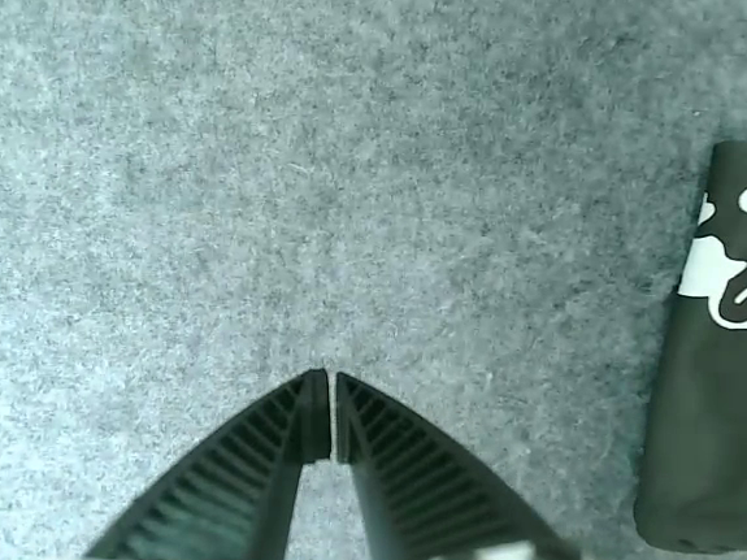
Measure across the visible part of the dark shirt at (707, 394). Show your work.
Actual size ≈ 15.2 cm
Edge pixels: (707, 177), (707, 552)
Size in the image = 552 − 177 = 375 px
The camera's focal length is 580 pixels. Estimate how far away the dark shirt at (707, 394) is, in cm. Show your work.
Distance from the camera = focal length × actual size / size in the image = 580 × 15.2 / 375 = 23.5 cm
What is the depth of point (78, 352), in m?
0.236
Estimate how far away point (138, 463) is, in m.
0.247
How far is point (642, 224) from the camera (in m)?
0.222
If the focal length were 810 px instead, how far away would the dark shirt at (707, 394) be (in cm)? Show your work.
Distance from the camera = focal length × actual size / size in the image = 810 × 15.2 / 375 = 32.8 cm
